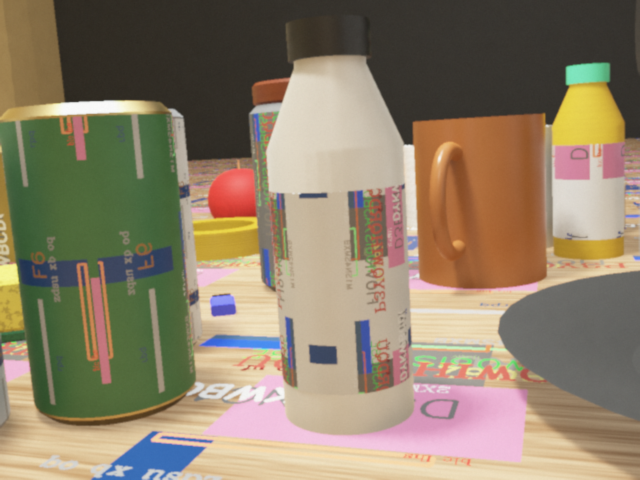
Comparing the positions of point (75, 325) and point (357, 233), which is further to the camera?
point (75, 325)

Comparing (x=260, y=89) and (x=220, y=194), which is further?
(x=220, y=194)

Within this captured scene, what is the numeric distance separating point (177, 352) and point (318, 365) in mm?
66

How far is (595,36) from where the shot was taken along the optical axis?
2.86m

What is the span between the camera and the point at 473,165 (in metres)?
0.44

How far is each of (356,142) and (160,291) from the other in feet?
0.32

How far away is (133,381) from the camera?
0.874 feet

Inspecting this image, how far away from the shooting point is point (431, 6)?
3042 mm

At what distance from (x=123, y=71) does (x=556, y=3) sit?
6.869 feet

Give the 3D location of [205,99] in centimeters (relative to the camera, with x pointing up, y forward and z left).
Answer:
(69.3, 344.9, 56.4)

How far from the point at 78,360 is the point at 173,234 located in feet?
0.20

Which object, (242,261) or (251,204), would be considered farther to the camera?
(251,204)

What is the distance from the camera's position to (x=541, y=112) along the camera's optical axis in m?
2.97

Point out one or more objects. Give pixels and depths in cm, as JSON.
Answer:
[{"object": "can", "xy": [99, 258], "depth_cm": 25.6}, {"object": "plug", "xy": [222, 305], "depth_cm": 42.2}]

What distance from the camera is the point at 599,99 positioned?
1.672 feet

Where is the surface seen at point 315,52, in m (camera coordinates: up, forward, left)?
(0.064, 0.238, 0.002)

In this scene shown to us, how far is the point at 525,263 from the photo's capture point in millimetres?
452

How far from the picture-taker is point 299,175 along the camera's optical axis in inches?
9.32
